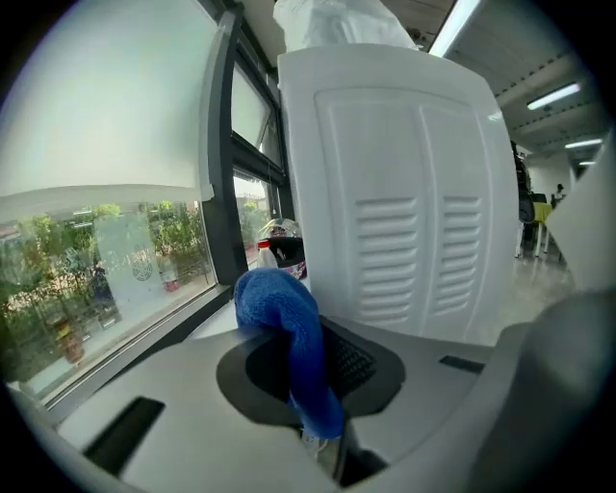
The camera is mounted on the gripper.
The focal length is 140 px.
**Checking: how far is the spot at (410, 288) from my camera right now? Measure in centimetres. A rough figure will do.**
That's 12cm.

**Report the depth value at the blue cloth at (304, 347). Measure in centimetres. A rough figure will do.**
It's 8cm away.

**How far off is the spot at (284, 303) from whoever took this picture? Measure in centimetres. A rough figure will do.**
Somewhere near 8cm.

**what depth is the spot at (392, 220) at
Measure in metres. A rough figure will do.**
Its depth is about 0.11m.

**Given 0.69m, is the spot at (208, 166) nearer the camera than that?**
yes

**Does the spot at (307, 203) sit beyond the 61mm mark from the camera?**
yes

